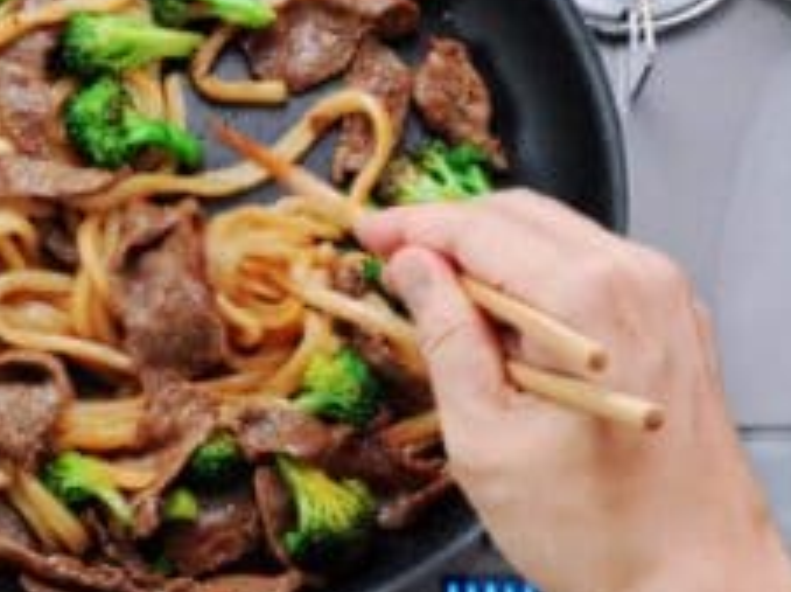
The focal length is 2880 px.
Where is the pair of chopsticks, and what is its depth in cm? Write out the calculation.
Pixel: (488, 303)
Edges: (218, 120), (656, 429)
Apparent size = √((656 − 218)² + (429 − 120)²) = 536 px
True size ≈ 14.7 cm
Depth = focal length × true size ÷ apparent size = 2880 × 14.7 ÷ 536 = 79.0 cm
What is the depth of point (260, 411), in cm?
96.7
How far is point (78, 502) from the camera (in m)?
0.960
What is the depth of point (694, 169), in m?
1.046
